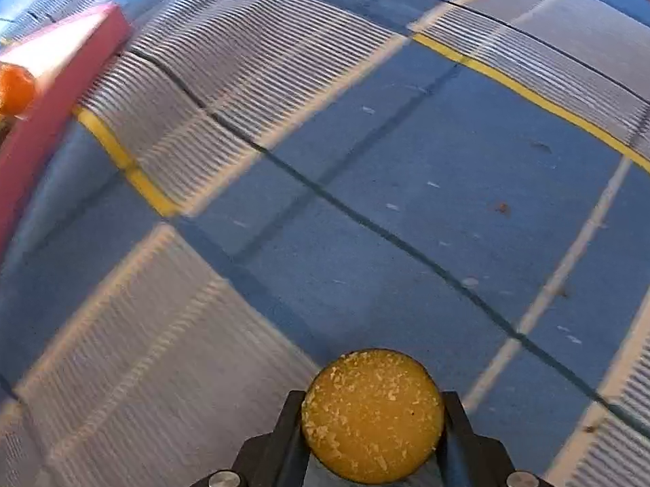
Dragging the tray near (62,57) to the left in the image: away from the centre or toward the centre?

away from the centre

Going by the picture, should the tray near (62,57) be shifted left or right to make it less off-centre?

right

